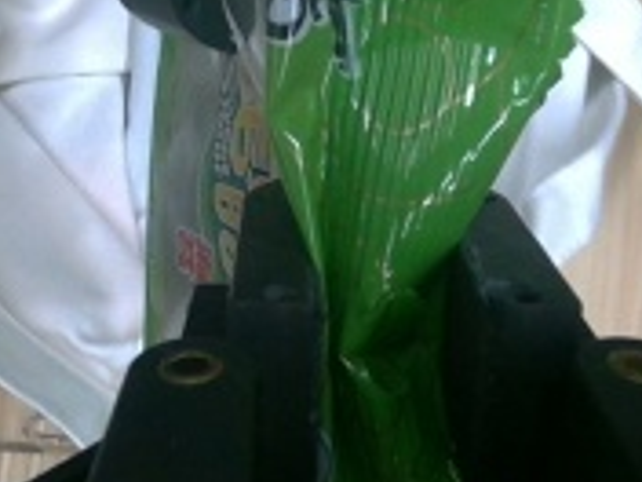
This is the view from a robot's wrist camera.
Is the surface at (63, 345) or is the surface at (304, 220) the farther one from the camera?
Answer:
The surface at (63, 345)
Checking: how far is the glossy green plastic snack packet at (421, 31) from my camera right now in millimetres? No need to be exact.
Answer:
79 millimetres
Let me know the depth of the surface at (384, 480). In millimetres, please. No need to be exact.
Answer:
84 millimetres
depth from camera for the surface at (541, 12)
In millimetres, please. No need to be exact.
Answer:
77 millimetres
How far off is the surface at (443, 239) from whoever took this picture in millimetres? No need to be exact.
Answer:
88 millimetres
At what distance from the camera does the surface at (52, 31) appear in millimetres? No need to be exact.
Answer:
273 millimetres
